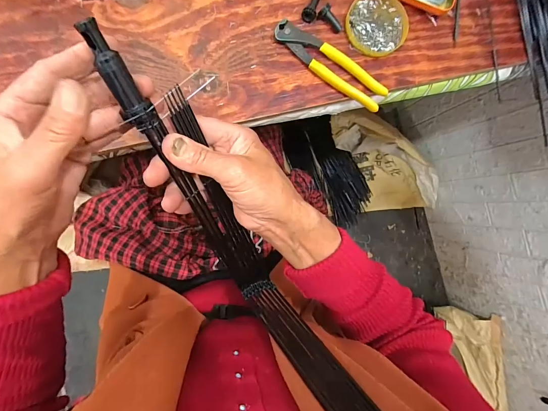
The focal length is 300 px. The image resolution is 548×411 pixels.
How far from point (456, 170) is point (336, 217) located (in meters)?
0.435

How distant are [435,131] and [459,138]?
11.6 centimetres

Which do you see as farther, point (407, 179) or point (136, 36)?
point (407, 179)

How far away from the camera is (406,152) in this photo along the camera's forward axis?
1.007m

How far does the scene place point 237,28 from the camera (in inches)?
14.69

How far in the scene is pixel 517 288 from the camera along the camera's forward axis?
90.9 centimetres

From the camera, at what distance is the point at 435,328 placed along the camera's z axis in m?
0.309

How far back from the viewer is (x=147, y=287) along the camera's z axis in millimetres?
449

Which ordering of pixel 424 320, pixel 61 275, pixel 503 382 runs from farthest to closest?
pixel 503 382, pixel 424 320, pixel 61 275

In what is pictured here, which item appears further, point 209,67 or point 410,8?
point 410,8

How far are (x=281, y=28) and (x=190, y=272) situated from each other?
38.0cm

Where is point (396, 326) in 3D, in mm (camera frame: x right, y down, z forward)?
(120, 118, 305)

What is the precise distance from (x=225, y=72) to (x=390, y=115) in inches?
41.45

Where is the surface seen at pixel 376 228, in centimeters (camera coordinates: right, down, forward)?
(40.6, 8.8, 121.2)

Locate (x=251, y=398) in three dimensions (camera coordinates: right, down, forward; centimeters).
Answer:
(-1.6, 13.2, 21.2)

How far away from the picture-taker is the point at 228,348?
271mm

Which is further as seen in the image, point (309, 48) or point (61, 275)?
point (309, 48)

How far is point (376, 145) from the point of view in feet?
3.720

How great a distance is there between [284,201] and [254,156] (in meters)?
0.044

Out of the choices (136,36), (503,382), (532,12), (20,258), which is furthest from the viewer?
(503,382)

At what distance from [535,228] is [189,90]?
0.934m

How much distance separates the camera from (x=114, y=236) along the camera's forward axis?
1.596 feet

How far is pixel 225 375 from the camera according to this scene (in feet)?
0.761
